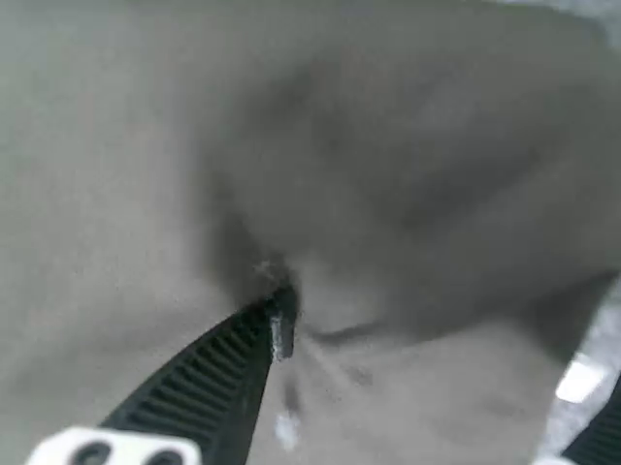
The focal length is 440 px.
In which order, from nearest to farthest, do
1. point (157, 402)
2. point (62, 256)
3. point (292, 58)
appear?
point (157, 402) → point (292, 58) → point (62, 256)

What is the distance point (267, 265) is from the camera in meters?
0.124

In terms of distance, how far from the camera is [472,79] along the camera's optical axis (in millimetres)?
105

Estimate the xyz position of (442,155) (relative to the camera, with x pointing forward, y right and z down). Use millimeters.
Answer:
(112, 31, -20)

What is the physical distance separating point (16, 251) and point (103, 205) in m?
0.033

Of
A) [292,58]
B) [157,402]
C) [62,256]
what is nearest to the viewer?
[157,402]

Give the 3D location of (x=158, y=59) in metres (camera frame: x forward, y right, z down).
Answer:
(0.111, -0.041, -0.044)

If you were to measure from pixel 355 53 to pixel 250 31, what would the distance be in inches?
1.02

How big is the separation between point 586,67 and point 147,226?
118 mm

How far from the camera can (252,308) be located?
122 millimetres

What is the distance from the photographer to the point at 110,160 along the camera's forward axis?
0.383ft

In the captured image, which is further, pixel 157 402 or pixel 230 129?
pixel 230 129

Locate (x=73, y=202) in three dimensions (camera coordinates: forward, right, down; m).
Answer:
(0.123, -0.069, -0.008)

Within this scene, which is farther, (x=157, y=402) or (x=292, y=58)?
(x=292, y=58)

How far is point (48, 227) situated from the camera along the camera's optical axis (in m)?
0.126

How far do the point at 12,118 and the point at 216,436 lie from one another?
100 mm

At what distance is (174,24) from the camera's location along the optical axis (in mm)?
108

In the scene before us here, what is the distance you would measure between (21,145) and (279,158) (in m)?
0.070

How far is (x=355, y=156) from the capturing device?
11.4 centimetres

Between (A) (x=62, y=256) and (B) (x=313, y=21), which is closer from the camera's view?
(B) (x=313, y=21)

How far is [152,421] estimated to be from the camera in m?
0.081

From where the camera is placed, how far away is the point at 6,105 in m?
0.117

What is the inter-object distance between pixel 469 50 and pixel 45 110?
0.108m
